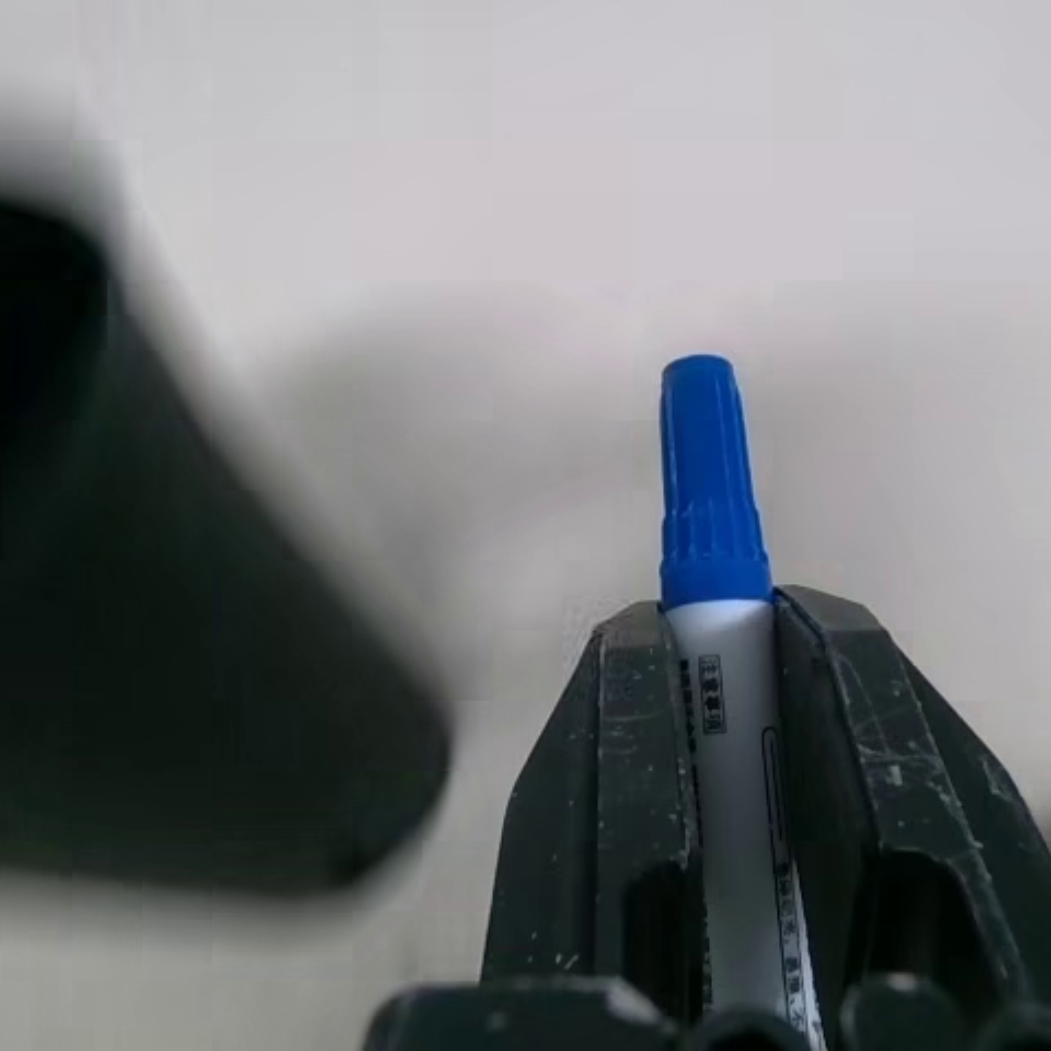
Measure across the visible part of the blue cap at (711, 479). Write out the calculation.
Physical size: about 1.0 cm
Endpoints: (664, 484), (751, 476)
Apparent size = sqrt((751 - 664)^2 + (484 - 476)^2) = 87 px
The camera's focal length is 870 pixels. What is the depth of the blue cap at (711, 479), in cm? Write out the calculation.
Distance = focal length * physical size / apparent size = 870 * 1.0 / 87 = 10.0 cm
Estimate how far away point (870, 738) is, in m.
0.07
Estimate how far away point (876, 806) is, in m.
0.06
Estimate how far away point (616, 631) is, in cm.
9.1
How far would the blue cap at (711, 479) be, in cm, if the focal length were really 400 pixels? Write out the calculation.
Distance = focal length * physical size / apparent size = 400 * 1.0 / 87 = 4.6 cm
